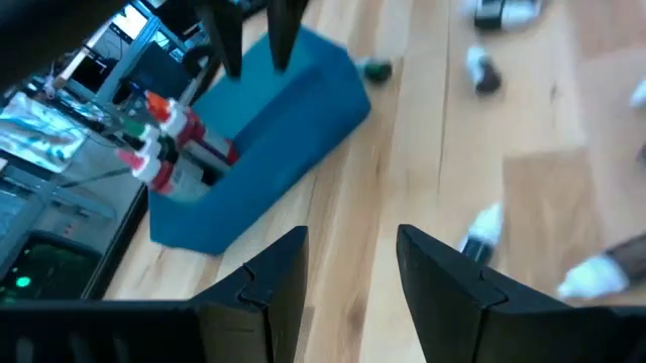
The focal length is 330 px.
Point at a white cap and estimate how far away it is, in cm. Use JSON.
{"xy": [596, 278], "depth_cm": 15.2}
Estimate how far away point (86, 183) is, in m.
3.282
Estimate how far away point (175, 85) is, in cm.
330.0
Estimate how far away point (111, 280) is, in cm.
45.1
